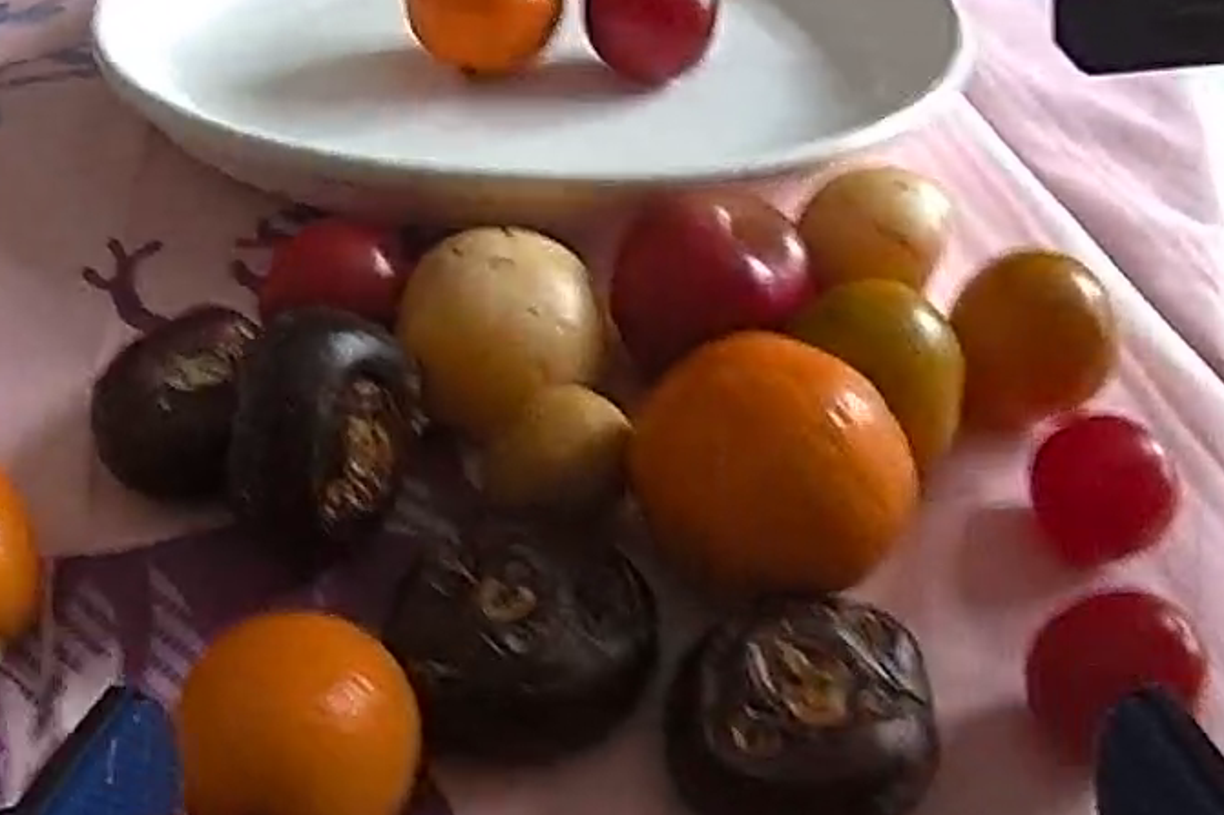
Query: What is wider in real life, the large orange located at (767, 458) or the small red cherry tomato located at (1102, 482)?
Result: the large orange
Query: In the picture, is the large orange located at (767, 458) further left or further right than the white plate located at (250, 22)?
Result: right
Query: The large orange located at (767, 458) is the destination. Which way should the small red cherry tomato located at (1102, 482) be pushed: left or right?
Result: left
